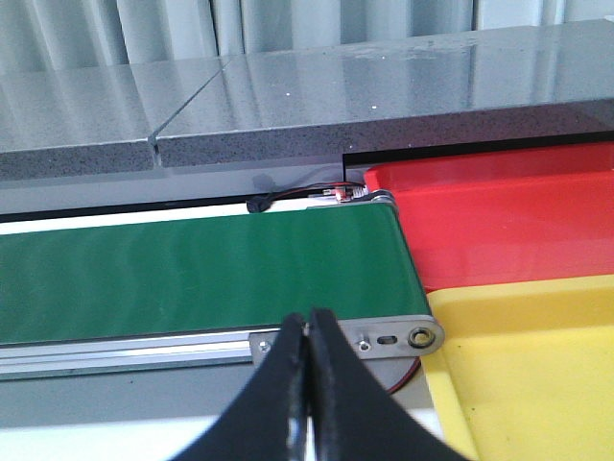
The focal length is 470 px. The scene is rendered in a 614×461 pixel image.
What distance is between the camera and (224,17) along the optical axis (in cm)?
109.2

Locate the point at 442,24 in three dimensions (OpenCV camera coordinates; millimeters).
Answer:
(327, -459, 1124)

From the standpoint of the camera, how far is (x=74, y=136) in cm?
59.4

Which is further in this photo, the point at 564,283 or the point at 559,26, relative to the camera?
the point at 559,26

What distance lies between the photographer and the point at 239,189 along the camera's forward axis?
610 mm

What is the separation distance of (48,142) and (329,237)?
40.9 cm

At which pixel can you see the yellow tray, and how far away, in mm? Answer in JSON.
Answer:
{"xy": [536, 365], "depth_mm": 325}

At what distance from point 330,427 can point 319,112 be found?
1.795 feet

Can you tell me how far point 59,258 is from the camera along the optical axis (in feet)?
1.265

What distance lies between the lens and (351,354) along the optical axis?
3.55 inches

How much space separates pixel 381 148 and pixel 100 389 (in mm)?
380

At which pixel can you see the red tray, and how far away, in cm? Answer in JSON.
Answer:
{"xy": [481, 221], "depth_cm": 50.4}

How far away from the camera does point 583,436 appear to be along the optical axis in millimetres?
274

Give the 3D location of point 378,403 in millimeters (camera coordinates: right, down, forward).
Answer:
(12, 29, 74)

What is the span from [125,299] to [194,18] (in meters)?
0.929

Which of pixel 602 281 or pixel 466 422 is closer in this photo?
pixel 466 422

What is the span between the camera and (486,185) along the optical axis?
571mm

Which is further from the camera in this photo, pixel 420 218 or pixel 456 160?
pixel 456 160

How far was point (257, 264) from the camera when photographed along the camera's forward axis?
34.7 cm
